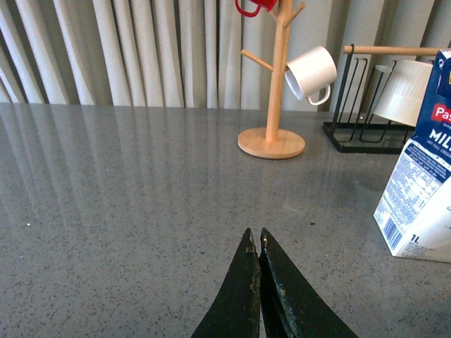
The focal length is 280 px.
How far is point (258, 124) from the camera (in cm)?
65.6
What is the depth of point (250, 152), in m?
0.502
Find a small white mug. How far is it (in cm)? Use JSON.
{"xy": [311, 73], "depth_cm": 45.7}
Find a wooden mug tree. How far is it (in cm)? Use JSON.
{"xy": [270, 142], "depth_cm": 53.0}
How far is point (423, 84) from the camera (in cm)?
44.9
